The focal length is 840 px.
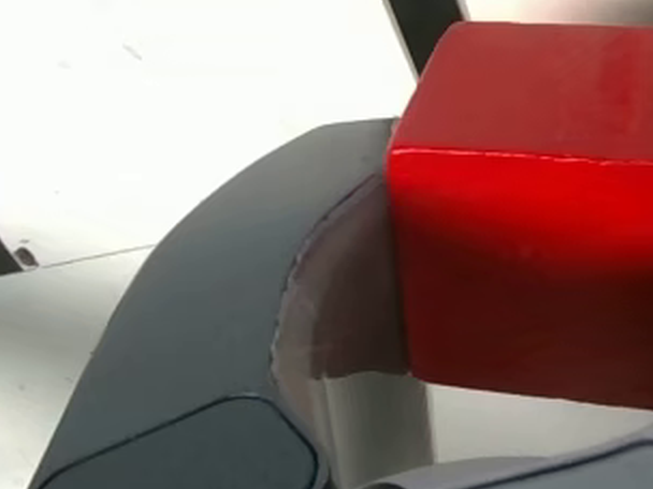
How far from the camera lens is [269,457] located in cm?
7.2

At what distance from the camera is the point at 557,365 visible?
10.9cm

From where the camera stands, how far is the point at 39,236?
0.296m

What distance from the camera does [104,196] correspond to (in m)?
0.273

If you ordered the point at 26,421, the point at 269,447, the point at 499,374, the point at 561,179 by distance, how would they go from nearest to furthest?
the point at 269,447
the point at 561,179
the point at 499,374
the point at 26,421

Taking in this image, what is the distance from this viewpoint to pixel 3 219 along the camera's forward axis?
0.297 metres

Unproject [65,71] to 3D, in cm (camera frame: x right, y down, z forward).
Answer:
(-7.5, -5.0, 25.0)

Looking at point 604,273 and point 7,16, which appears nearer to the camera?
point 604,273

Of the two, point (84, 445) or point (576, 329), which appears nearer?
point (84, 445)

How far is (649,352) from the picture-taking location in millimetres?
103

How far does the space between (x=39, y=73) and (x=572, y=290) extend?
0.199 metres

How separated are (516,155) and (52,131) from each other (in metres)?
0.203

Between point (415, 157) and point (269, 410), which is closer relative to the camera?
point (269, 410)

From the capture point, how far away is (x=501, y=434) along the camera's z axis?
0.897 ft

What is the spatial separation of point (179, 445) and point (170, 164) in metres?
0.189

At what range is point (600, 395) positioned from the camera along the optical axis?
110 mm

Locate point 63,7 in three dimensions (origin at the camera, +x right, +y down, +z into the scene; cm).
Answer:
(-7.2, -6.6, 23.7)

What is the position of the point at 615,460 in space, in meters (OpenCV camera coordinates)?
(0.021, 0.016, 0.061)

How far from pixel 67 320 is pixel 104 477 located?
255 mm

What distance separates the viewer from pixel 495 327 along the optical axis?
0.356 feet

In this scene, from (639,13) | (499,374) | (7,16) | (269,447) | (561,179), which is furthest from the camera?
(7,16)

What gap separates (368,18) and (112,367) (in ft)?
0.468

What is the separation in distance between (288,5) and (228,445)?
0.158 metres
